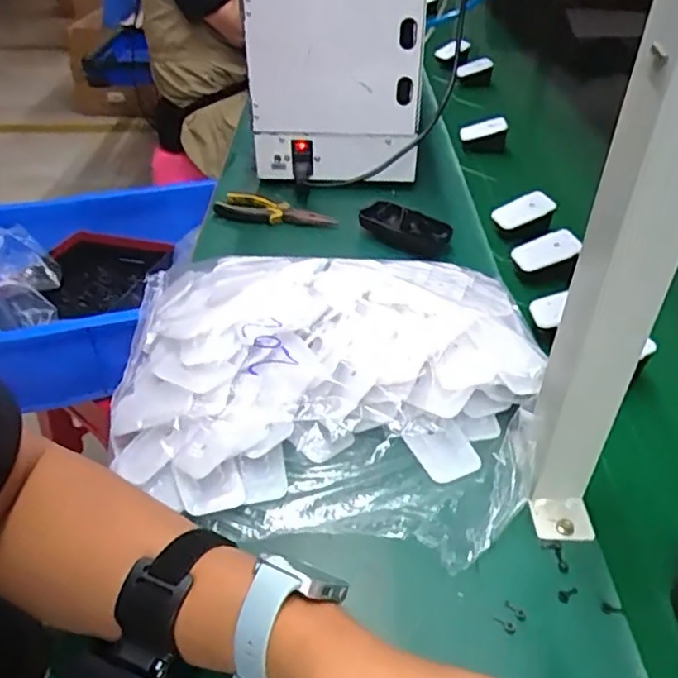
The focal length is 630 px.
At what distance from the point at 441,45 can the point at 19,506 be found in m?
1.209

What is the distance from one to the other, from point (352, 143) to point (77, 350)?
1.508 feet

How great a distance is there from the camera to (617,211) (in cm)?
55.3

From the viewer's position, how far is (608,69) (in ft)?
5.509

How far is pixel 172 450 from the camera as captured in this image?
46.2 centimetres

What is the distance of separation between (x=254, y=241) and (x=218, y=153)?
0.859 metres

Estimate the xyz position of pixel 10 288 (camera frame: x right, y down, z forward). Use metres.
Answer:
(-0.478, -0.073, 0.918)

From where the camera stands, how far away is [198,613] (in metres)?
0.323

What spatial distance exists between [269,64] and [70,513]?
597 mm

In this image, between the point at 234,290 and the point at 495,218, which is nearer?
the point at 234,290

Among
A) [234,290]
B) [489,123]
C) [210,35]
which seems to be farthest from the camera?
[210,35]

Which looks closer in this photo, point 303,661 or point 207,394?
point 303,661

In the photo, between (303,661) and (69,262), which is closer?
(303,661)

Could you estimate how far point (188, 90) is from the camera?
1500 millimetres

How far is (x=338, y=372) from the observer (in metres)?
0.480

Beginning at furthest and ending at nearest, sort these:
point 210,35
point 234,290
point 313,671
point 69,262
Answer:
point 210,35
point 69,262
point 234,290
point 313,671

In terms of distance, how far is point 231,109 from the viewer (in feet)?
4.882

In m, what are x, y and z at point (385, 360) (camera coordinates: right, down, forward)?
(0.038, 0.018, 0.511)

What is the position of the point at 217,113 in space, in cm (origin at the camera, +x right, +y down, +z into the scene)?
(-28.6, -53.3, 149.0)

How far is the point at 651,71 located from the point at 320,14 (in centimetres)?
53.3

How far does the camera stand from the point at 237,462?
0.472 meters

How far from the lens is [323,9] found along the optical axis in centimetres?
72.2

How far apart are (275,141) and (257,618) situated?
0.646 m
